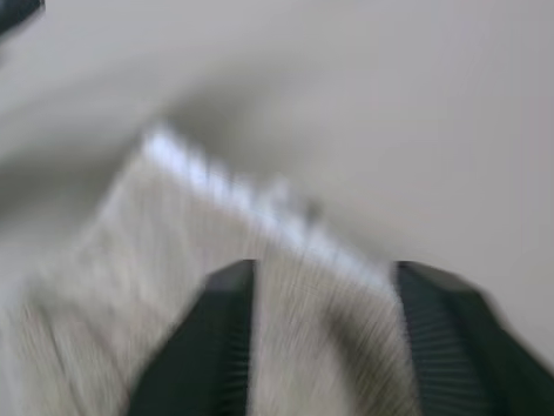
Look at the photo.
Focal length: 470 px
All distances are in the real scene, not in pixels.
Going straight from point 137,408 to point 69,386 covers 4.0 inches.
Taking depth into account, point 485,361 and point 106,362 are 4.7 inches apart.
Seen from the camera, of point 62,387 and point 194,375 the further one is point 62,387.
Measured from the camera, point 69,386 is 5.7 inches away.
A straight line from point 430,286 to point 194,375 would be 1.7 inches long.
